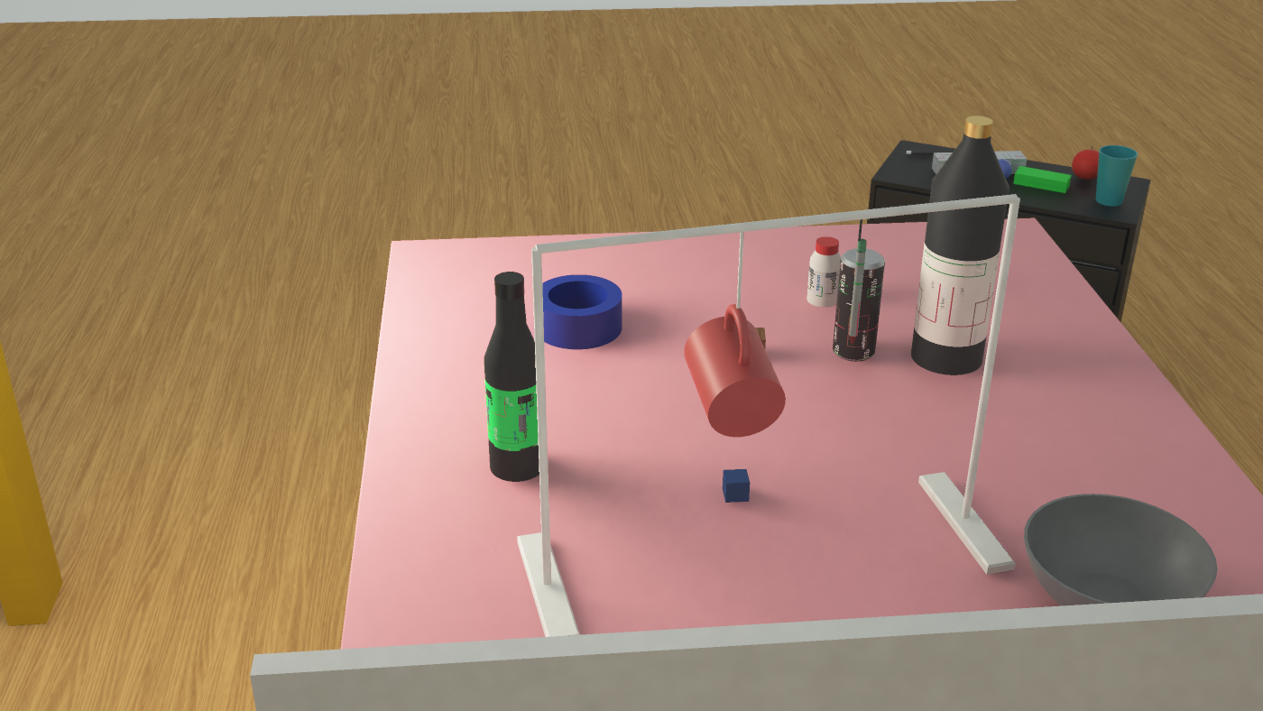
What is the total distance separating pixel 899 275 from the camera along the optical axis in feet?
6.320

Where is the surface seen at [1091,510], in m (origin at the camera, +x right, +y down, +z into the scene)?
(0.457, 0.154, 1.382)

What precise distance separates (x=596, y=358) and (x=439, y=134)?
2996mm

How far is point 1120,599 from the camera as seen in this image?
52.41 inches

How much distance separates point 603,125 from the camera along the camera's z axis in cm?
465.0

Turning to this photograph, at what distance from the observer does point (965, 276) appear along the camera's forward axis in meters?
1.628

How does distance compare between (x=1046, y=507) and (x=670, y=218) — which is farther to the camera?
(x=670, y=218)

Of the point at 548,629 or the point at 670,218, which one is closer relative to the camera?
the point at 548,629

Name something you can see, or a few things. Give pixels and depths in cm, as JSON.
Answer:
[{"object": "bottle", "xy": [511, 385], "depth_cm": 143.8}]

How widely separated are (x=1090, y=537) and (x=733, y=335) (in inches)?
16.96

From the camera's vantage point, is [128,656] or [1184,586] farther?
[128,656]

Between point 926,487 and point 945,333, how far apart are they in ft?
0.858

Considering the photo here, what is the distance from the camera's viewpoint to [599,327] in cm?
173.8

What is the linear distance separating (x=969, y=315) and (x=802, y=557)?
0.431m

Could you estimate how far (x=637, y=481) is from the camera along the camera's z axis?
4.926 ft

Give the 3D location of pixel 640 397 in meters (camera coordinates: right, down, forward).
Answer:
(0.011, 0.050, 1.649)

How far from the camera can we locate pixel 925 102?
4861mm

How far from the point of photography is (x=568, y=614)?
1.296 metres
